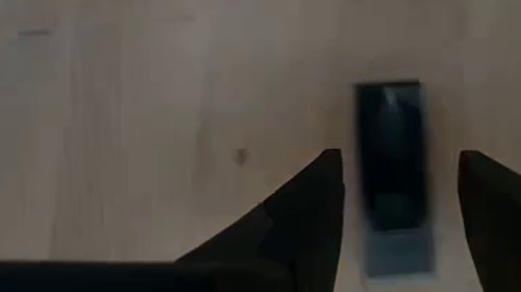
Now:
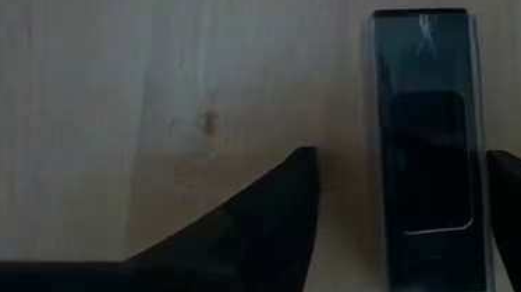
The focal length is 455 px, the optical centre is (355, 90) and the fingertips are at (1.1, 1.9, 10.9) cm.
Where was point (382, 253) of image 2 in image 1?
[361, 246]
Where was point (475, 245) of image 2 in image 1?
[423, 241]
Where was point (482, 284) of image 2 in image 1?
[428, 267]
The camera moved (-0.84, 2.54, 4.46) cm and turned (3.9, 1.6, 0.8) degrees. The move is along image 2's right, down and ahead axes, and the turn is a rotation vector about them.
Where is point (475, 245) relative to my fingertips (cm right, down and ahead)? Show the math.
Match in image 1: (423, 241)
Lens distortion: small
Without the rotation = (423, 241) rotated by (-3.9, -1.6, -0.8) degrees = (414, 275)
Shift in x = 414 - 475 = -61 px
Pixels from centre = 414 - 355 = 59 px
Depth = (focal length · move right - pixels from centre · move ahead) / shift = (455 · (-0.84) - 59 · 4.46) / (-61) = (-382.2 - 263.14) / (-61) = -645.34 / (-61) = 10.6 cm
Right of the camera = (x - centre x) · depth / focal length = (475 - 355) · 10.6 / 455 = 2.8 cm
Down from the camera = (y - centre y) · depth / focal length = (245 - 90) · 10.6 / 455 = 3.6 cm
From the fingertips = (right, down, depth) - fingertips = (2.8, 3.6, 10.6) - (1.1, 1.9, 10.9) = (1.7, 1.7, -0.3) cm
Between the fingers? maybe
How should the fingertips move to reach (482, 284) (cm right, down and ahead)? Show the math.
Match in image 1: (428, 267)
Lens distortion: small
Without the rotation = (428, 267) rotated by (-3.9, -1.6, -0.8) degrees = (420, 302)
Shift in x = 420 - 482 = -62 px
Pixels from centre = 420 - 355 = 65 px
Depth = (focal length · move right - pixels from centre · move ahead) / shift = (455 · (-0.84) - 65 · 4.46) / (-62) = (-382.2 - 289.9) / (-62) = -672.1 / (-62) = 10.8 cm
Right of the camera = (x - centre x) · depth / focal length = (482 - 355) · 10.8 / 455 = 3.0 cm
Down from the camera = (y - centre y) · depth / focal length = (284 - 90) · 10.8 / 455 = 4.6 cm
From the fingertips = (right, down, depth) - fingertips = (3.0, 4.6, 10.8) - (1.1, 1.9, 10.9) = (1.9, 2.7, -0.1) cm
Between the fingers? no
